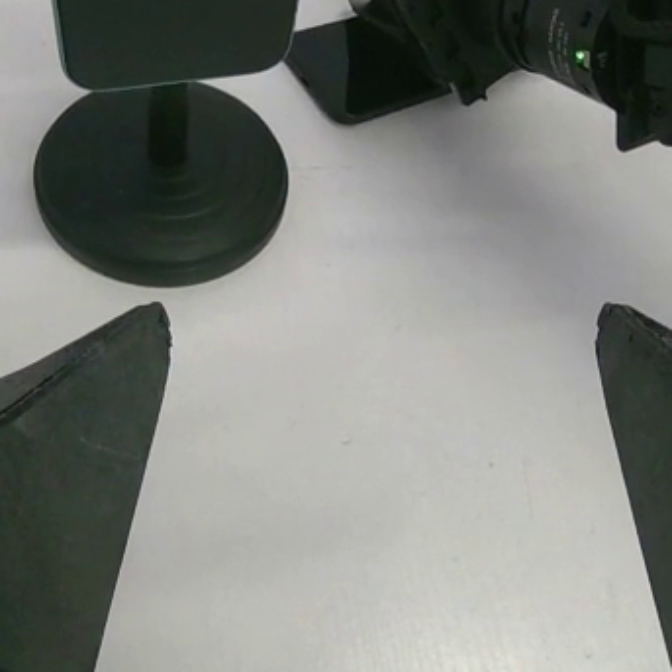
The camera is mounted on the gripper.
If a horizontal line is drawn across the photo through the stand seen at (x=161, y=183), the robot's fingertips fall below it.
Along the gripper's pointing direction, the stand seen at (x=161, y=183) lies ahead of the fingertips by 5.8in.
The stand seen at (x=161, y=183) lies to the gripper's left.
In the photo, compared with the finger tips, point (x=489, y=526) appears lower.
